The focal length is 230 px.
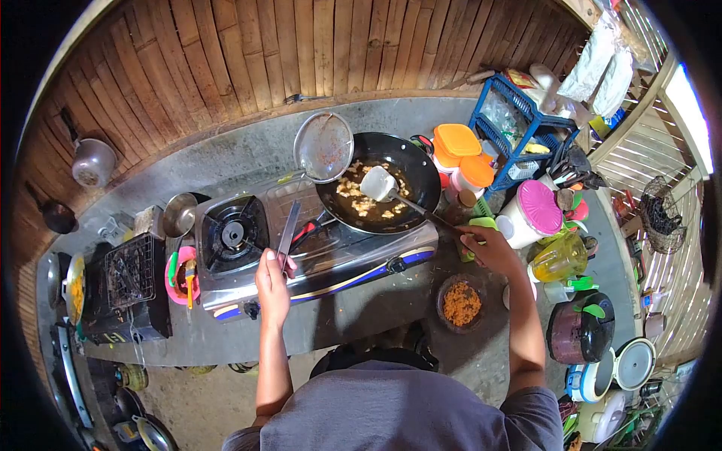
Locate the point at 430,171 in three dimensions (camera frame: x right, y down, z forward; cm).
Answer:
(17.8, -16.3, 59.3)

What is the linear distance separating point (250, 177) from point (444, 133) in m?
0.70

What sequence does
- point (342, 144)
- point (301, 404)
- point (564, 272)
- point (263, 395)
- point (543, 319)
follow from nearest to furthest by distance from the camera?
point (301, 404), point (263, 395), point (342, 144), point (564, 272), point (543, 319)

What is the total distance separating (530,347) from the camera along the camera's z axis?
28.6cm

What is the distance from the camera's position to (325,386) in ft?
0.75

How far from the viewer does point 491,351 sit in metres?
0.61

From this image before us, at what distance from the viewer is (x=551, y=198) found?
24.94 inches

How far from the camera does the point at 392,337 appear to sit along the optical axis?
1204mm

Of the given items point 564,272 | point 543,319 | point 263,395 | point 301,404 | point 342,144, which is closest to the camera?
point 301,404

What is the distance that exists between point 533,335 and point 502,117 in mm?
750

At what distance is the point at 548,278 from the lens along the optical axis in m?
0.66

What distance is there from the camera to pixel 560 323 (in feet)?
1.85

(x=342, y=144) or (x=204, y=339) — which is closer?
(x=342, y=144)

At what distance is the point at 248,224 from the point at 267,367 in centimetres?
43.4

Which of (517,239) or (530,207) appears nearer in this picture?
(530,207)

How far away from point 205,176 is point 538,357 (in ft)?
3.35

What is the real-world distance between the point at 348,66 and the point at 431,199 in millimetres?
418

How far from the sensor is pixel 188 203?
0.81 meters

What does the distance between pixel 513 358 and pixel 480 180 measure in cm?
54.8

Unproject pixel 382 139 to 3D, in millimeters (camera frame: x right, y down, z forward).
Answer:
(53, -274, 649)

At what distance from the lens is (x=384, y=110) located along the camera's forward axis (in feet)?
2.20

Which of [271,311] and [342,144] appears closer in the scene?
[271,311]

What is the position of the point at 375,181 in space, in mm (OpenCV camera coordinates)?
(27, -124, 566)
